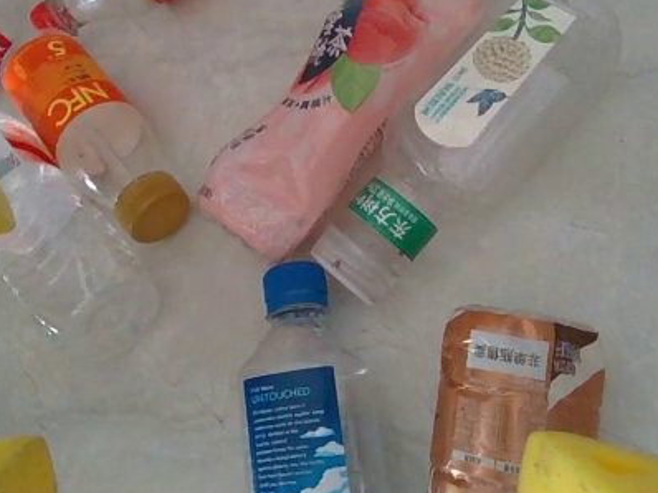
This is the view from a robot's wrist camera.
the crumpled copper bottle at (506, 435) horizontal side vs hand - Right.
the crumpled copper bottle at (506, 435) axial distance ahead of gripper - 10 cm.
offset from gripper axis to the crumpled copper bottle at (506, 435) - Right by 8 cm, down by 10 cm.
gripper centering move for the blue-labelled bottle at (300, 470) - Right by 1 cm, down by 13 cm.
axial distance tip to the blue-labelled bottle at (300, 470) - 12 cm.
